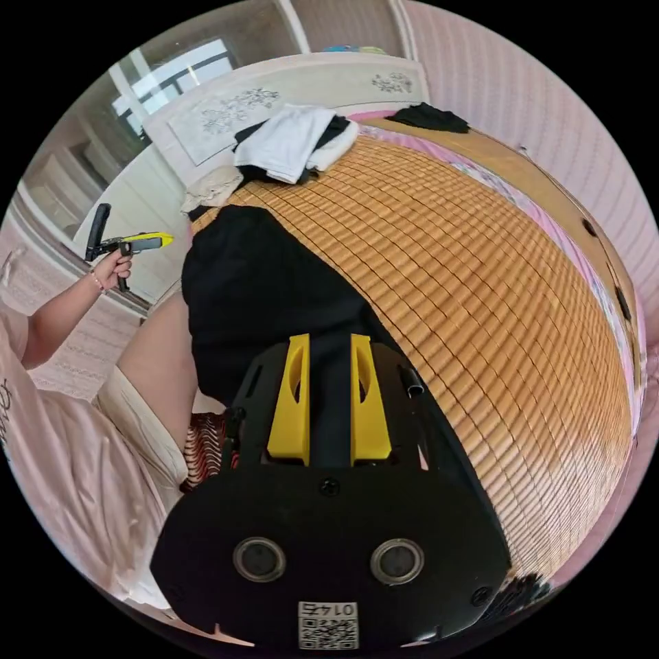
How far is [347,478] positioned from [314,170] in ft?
2.045

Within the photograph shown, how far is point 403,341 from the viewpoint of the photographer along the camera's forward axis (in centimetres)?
25.9

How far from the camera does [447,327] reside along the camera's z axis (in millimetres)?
248

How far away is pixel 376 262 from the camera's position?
1.014 feet

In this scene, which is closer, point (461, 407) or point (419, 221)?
point (461, 407)

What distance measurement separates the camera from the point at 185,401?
1.002ft

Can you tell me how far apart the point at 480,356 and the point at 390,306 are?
0.154 meters

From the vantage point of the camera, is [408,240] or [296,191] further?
[296,191]

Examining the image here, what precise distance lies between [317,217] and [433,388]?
15.68 inches

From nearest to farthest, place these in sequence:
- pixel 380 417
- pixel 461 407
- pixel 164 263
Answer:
pixel 380 417, pixel 461 407, pixel 164 263

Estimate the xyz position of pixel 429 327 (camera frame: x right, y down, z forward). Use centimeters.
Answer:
(14.1, -1.3, 25.5)

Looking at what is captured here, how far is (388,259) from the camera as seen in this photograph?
0.307 metres

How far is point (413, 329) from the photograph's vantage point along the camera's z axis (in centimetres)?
25.9

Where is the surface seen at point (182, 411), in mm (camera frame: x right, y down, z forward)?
(-292, 147, 296)

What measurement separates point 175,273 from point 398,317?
1632 millimetres

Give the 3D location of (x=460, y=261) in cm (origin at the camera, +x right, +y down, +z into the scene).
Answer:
(22.6, -13.2, 27.8)

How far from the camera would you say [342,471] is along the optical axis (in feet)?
0.156

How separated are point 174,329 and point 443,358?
0.491 metres

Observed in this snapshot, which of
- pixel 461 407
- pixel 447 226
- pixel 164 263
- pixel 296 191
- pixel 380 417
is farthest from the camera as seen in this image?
pixel 164 263

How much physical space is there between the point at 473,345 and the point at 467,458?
155 mm

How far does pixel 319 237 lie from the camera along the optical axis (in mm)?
356

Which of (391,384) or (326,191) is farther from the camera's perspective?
(326,191)

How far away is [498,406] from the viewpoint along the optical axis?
0.643 feet
